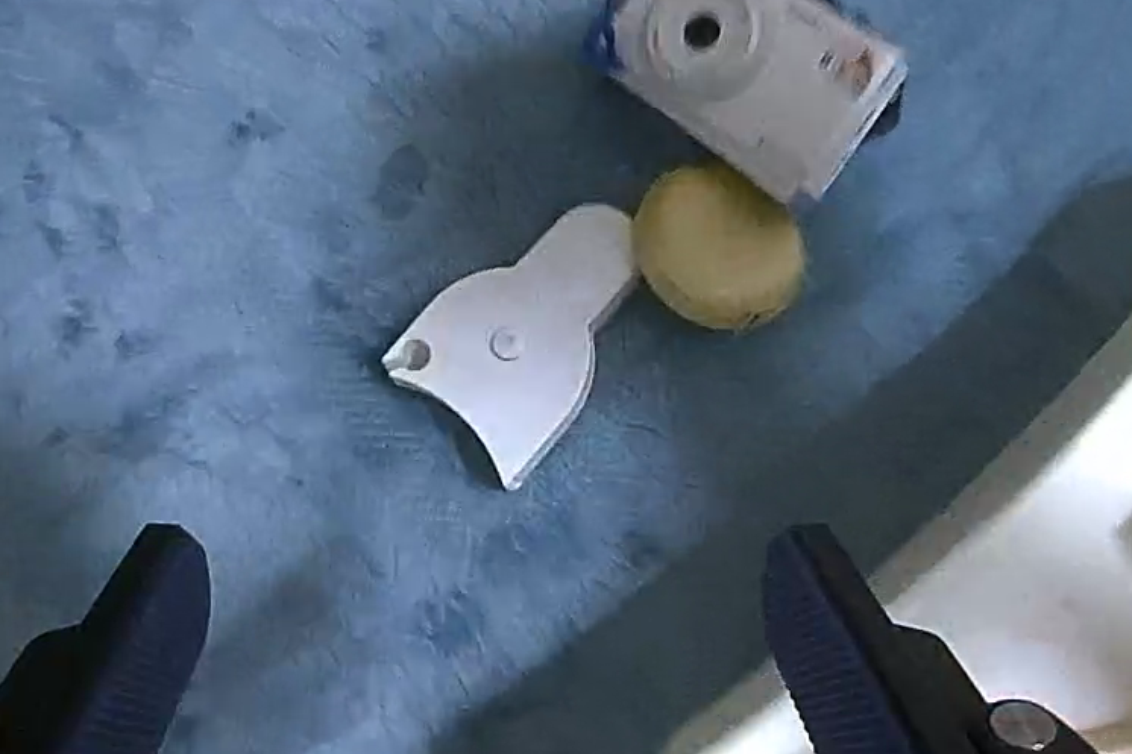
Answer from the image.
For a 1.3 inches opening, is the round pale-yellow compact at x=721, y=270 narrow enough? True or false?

False.

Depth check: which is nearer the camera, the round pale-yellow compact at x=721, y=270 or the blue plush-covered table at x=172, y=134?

The round pale-yellow compact.

